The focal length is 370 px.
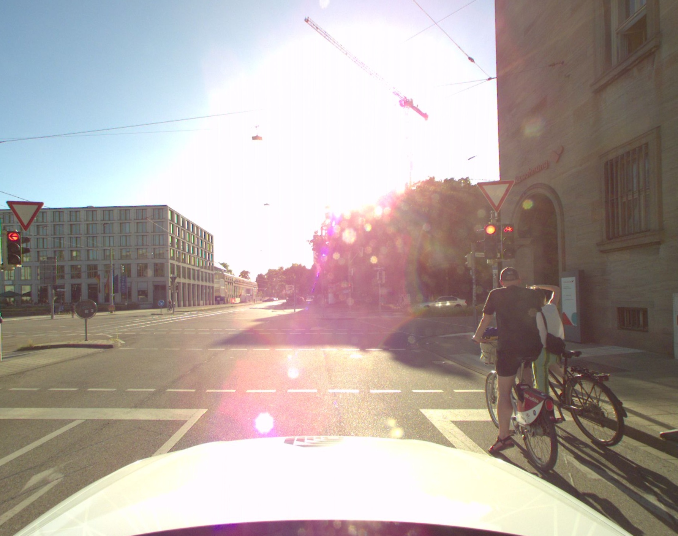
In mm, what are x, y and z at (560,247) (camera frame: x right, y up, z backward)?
(6531, 560, -11720)

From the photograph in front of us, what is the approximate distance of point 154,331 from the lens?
1702cm

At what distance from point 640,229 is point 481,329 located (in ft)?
23.6

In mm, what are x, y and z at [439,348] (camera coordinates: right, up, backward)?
(2994, -2433, -11355)

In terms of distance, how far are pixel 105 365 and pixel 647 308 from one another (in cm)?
1236

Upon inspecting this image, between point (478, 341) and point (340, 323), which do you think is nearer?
point (478, 341)

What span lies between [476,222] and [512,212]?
38.9 metres

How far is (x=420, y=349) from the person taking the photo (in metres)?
11.4

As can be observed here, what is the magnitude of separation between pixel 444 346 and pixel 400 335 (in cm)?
403

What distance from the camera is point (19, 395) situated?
5.42 meters

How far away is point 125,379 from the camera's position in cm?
671

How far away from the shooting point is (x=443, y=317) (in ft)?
77.8

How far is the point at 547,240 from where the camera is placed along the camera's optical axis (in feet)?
47.3

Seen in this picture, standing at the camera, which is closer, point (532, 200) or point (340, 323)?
point (532, 200)

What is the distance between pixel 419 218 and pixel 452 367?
41.5 metres

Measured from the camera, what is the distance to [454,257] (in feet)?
148

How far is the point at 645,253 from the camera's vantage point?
29.3ft

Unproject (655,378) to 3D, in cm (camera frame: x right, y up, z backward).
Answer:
(504, -178, -625)

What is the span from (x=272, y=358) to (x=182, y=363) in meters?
2.23

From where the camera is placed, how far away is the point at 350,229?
4626 cm

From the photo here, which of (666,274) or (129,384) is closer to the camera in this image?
(129,384)

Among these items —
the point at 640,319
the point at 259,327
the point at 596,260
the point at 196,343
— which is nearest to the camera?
the point at 640,319

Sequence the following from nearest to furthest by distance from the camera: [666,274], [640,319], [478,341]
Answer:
[478,341] → [666,274] → [640,319]
